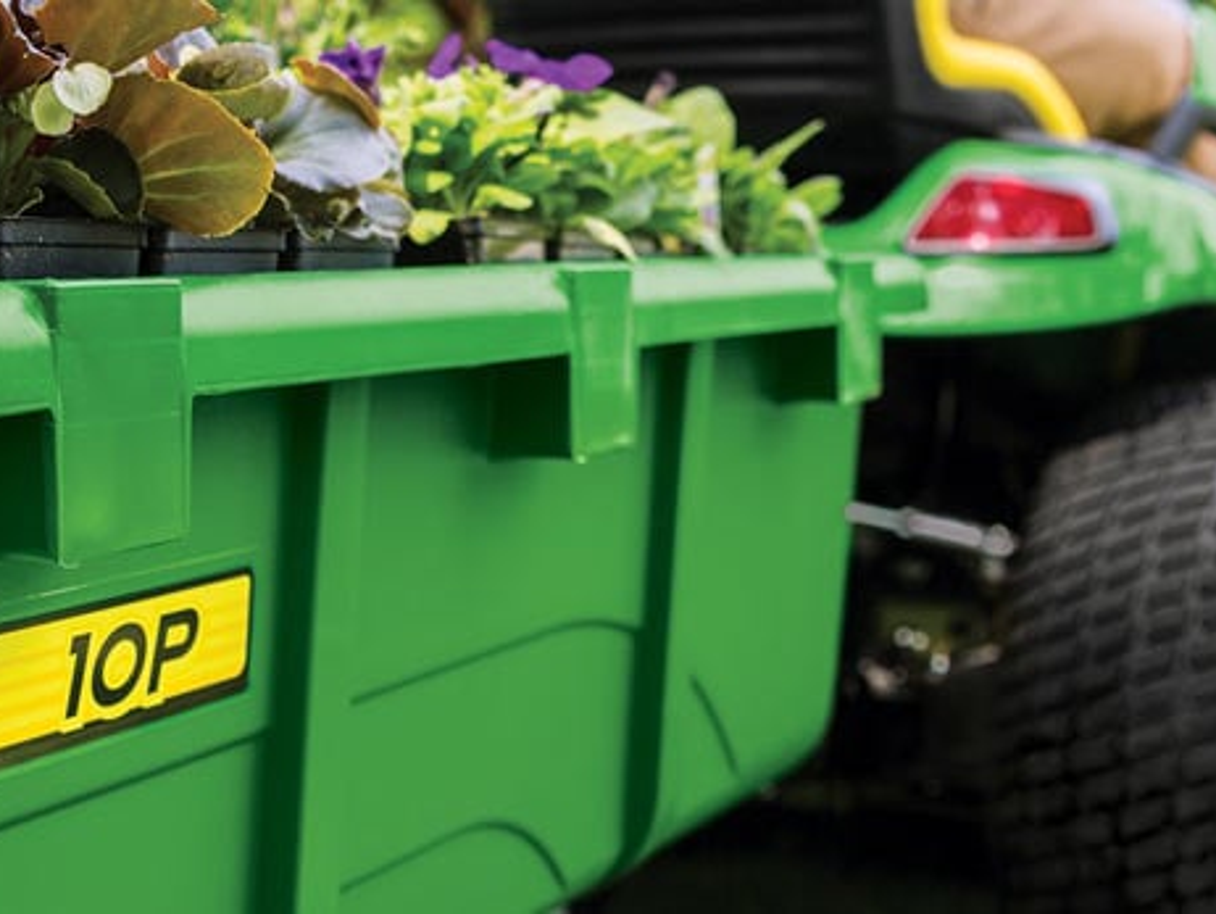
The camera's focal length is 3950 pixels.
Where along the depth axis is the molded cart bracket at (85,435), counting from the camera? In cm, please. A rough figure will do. 107 centimeters
